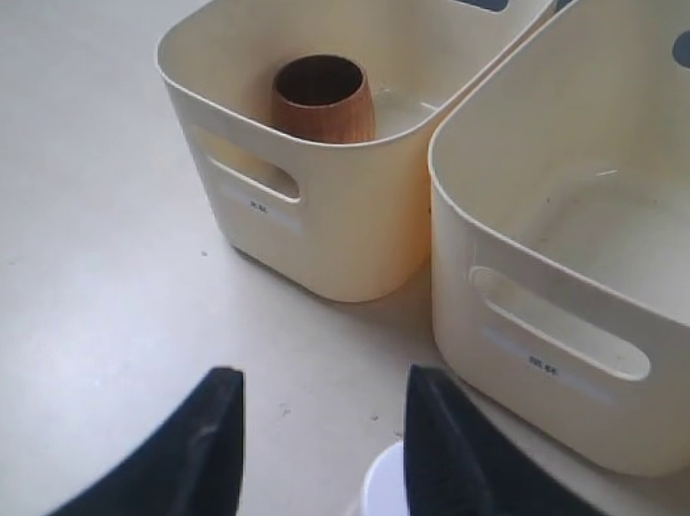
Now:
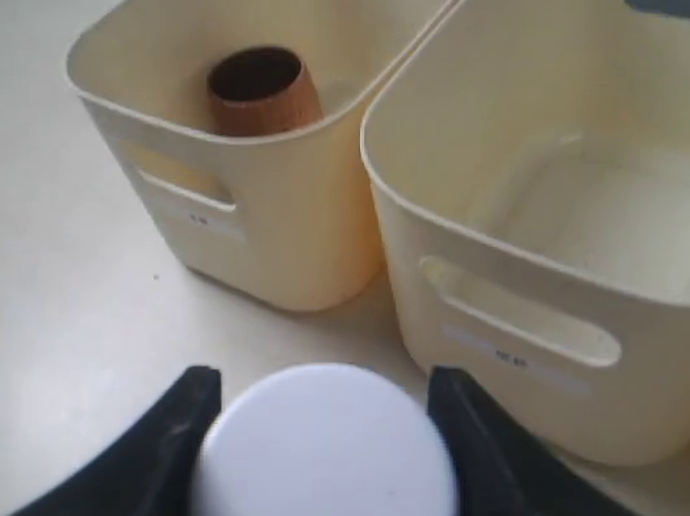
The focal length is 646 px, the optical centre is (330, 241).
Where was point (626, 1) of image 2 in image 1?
[674, 58]
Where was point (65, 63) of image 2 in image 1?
[156, 52]
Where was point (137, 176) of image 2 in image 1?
[208, 162]
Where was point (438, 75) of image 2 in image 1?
[499, 102]
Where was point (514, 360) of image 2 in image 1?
[546, 367]
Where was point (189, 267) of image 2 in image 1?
[236, 248]
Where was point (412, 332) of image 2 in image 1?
[448, 334]
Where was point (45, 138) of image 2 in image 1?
[104, 114]
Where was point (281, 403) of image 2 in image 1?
moved
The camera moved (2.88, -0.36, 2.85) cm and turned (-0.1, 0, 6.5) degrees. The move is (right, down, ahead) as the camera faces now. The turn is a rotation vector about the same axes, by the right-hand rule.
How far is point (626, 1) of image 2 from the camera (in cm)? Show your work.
Match in image 1: (674, 58)
Lens distortion: small
With the camera's turn undone = (674, 58) rotated by (0.1, 0, -6.5) degrees = (651, 19)
Disparity in x = 651 - 626 = 25 px
Pixels from centre = 651 - 330 = 321 px
Depth = (focal length * move right - pixels from centre * move ahead) / disparity = (646 * 2.88 - 321 * 2.85) / 25 = (1860.48 - 914.85) / 25 = 945.63 / 25 = 37.8 cm
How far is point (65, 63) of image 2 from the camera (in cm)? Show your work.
Match in image 1: (156, 52)
Lens distortion: small
With the camera's turn undone = (156, 52) rotated by (0.1, 0, -6.5) degrees = (136, 72)
Disparity in x = 136 - 65 = 71 px
Pixels from centre = 136 - 330 = -194 px
Depth = (focal length * move right - pixels from centre * move ahead) / disparity = (646 * 2.88 - (-194) * 2.85) / 71 = (1860.48 - (-552.9)) / 71 = 2413.38 / 71 = 34.0 cm
